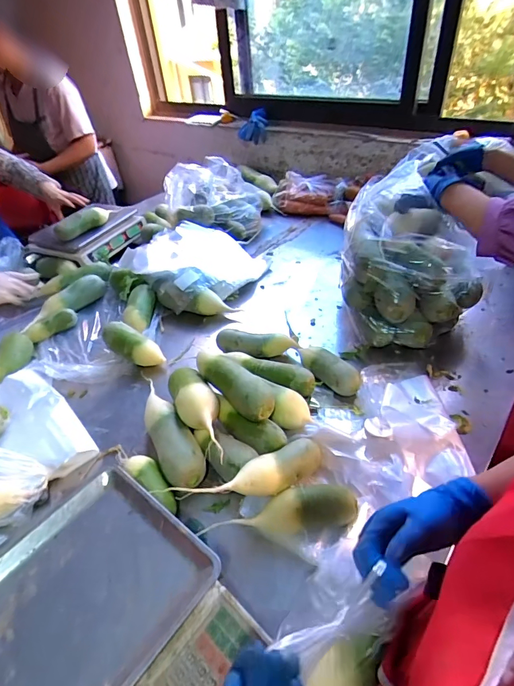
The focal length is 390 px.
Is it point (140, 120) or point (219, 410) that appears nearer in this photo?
point (219, 410)

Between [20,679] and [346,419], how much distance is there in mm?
565

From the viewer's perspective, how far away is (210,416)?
64.5 cm

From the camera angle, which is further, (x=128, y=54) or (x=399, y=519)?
(x=128, y=54)

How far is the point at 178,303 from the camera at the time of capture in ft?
3.41

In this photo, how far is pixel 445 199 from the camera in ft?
2.38

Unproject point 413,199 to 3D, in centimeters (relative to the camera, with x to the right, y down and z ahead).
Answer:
(32.0, -29.4, 78.8)

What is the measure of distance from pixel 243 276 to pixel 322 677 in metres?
1.00

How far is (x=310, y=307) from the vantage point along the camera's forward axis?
1.04 metres

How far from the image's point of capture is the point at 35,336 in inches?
39.63

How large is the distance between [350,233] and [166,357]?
20.15 inches

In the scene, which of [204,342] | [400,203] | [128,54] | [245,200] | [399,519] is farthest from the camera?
[128,54]

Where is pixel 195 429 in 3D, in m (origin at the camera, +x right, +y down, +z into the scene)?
(-0.109, 0.155, 0.691)

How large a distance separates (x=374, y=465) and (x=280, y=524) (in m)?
0.19

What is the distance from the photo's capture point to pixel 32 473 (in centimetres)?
66.3

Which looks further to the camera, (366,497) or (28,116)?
(28,116)

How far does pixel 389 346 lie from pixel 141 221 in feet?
3.51

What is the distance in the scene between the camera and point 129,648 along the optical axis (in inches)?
16.34

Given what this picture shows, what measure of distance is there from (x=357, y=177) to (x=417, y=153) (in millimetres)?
266

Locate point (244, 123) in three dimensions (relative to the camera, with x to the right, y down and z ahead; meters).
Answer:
(-0.060, -1.027, 1.804)

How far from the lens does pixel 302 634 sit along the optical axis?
0.36 metres

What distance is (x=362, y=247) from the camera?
2.647 ft

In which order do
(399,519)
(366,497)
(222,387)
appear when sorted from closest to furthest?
(399,519) → (366,497) → (222,387)
